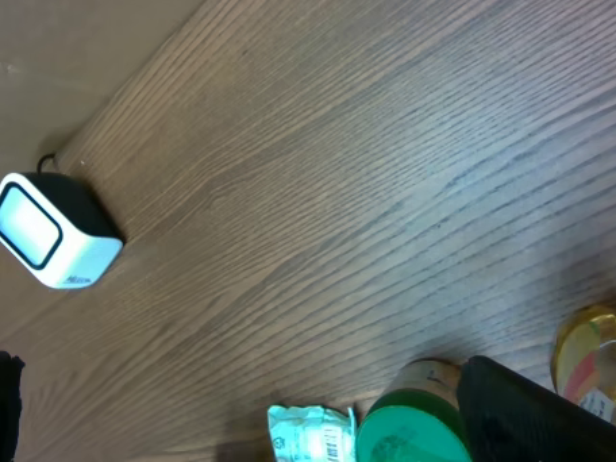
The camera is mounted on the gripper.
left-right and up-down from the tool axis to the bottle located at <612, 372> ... right by 6.6 in and down by 3.1 in
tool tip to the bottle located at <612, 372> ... 8.0 in
